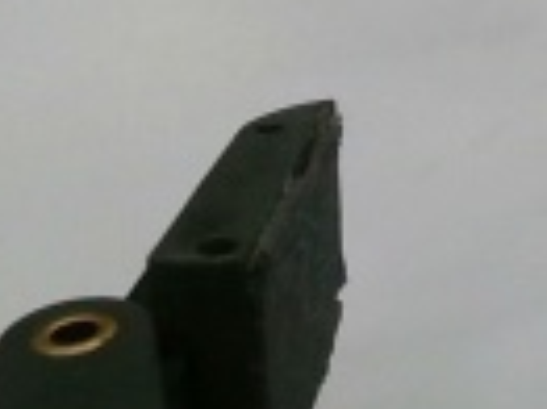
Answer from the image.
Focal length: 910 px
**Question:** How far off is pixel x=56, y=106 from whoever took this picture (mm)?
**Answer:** 237 mm

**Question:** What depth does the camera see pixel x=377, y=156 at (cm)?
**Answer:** 21.2 cm

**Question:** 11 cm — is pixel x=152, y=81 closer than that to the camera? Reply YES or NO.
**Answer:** NO

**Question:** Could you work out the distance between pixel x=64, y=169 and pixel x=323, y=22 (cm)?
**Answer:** 8.0 cm

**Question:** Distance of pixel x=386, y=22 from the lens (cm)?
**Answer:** 25.0 cm

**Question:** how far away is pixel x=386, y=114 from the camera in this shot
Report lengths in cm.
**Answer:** 22.2 cm

